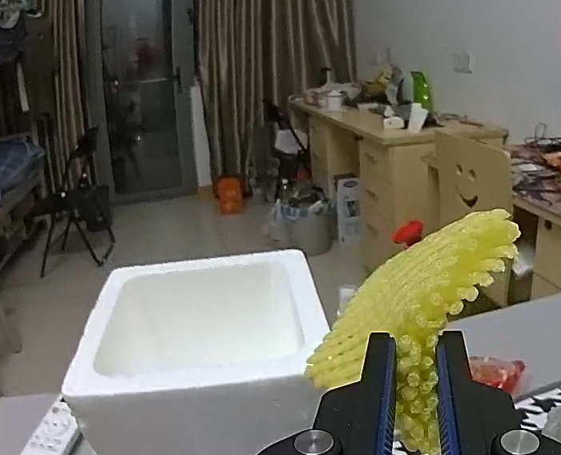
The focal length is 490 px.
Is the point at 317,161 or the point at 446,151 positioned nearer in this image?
the point at 446,151

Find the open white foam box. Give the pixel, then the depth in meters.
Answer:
(202, 343), 0.435 meters

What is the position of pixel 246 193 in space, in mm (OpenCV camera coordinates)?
(-260, -251, 3717)

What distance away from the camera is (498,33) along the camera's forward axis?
6.119 feet

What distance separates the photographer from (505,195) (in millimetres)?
1077

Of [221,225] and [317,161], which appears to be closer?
[317,161]

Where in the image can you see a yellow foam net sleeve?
[426, 295]

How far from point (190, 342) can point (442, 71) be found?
236.9cm

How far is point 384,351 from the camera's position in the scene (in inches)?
4.06

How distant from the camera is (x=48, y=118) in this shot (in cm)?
341.2

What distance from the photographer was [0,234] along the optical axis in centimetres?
282.1

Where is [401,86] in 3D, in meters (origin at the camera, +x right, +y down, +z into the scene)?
(0.716, -0.872, 2.880)

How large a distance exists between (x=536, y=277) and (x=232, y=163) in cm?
297.9

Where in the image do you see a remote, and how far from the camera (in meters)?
(42, 447), 0.409 meters

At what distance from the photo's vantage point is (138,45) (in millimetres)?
3624

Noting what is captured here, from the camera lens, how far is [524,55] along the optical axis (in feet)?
5.670

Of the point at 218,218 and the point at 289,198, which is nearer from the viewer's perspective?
the point at 289,198

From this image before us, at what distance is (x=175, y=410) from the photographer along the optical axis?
0.893 feet

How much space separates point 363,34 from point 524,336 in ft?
11.071

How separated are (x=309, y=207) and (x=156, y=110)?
1861 mm
